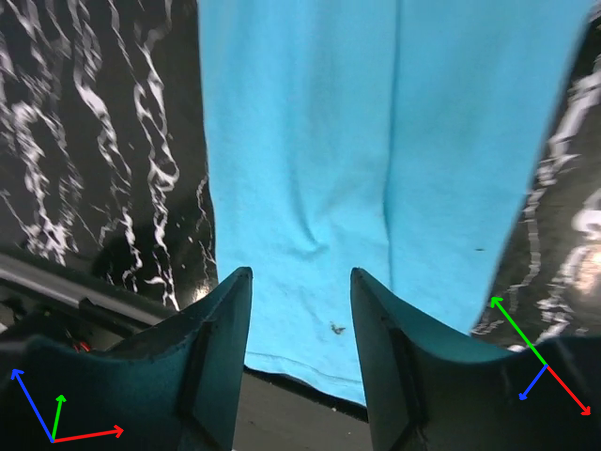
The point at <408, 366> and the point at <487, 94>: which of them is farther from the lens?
The point at <487, 94>
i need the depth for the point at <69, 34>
Approximately 262 mm
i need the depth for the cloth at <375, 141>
Approximately 215 mm
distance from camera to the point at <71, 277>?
Approximately 380 mm
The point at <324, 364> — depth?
Approximately 299 mm
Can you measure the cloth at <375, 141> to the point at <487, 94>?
Approximately 61 mm
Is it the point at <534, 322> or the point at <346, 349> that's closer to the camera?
The point at <534, 322>
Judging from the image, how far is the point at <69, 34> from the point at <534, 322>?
Approximately 375 mm
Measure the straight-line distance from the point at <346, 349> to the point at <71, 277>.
Approximately 294 mm
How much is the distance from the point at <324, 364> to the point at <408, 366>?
Approximately 244 mm
